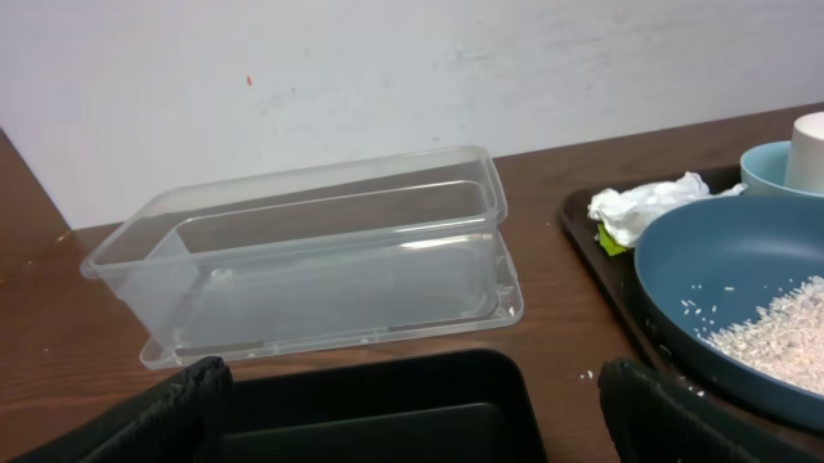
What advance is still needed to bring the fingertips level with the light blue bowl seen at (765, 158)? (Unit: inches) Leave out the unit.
12.0
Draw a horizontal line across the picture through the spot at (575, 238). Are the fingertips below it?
yes
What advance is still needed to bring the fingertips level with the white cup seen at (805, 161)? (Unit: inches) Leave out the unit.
9.8
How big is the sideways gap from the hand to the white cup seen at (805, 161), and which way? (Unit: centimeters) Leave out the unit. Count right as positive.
30.9
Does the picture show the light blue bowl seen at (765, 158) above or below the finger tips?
above
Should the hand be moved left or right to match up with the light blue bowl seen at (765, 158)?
right
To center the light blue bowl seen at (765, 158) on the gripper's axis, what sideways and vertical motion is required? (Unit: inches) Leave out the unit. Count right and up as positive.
12.8, -1.4
